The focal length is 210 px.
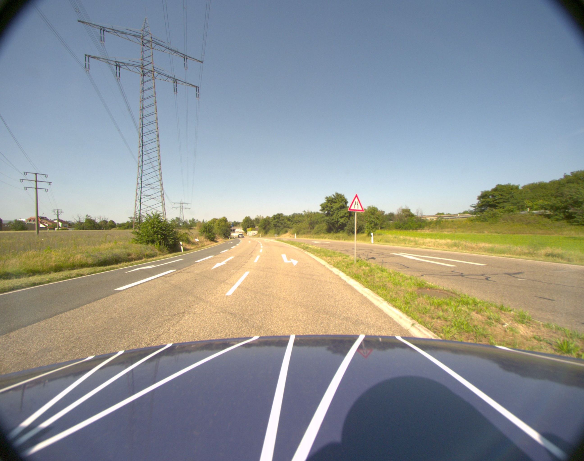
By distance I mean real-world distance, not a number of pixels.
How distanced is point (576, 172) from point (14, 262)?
99.6 metres

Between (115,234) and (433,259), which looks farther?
(115,234)

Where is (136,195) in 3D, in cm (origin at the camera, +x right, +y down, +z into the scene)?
(-3617, -873, 4741)

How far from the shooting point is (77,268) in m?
10.8

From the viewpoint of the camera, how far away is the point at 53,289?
22.7ft

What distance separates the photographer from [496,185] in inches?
2775

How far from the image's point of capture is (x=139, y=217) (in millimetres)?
52135

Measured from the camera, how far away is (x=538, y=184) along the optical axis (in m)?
63.3

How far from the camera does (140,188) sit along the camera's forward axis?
5181 cm

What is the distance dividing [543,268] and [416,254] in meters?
5.41

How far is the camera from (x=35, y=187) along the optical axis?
5362cm

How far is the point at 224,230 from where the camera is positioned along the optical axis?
70.1m

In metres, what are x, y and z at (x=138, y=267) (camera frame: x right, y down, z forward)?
(-8.61, 1.94, 11.43)

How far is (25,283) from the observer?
772 cm

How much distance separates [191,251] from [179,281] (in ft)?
50.7

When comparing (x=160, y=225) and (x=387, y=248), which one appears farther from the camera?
(x=160, y=225)

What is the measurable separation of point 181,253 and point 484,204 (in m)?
96.3

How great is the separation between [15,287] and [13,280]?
67.6 inches

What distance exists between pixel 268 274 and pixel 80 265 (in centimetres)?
1076

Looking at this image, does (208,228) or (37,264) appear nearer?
(37,264)

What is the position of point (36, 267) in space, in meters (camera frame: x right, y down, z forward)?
(-11.42, 1.54, 9.13)

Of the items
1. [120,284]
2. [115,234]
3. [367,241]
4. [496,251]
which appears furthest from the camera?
[115,234]

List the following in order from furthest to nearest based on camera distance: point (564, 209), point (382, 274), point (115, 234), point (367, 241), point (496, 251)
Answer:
point (564, 209) > point (115, 234) > point (367, 241) > point (496, 251) > point (382, 274)
